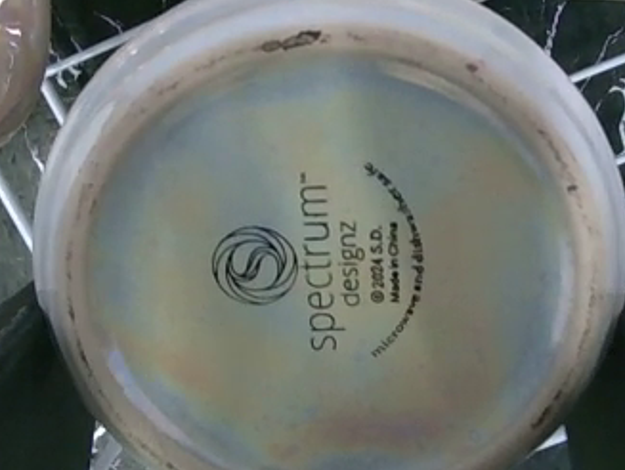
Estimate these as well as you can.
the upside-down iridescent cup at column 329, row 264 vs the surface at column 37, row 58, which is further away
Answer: surface at column 37, row 58
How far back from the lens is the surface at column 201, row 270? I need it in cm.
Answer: 10.6
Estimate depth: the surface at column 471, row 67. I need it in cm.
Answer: 9.3
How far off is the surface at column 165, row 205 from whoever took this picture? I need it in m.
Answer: 0.102
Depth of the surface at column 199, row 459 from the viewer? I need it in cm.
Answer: 11.3
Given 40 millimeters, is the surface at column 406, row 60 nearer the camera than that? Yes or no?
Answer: no
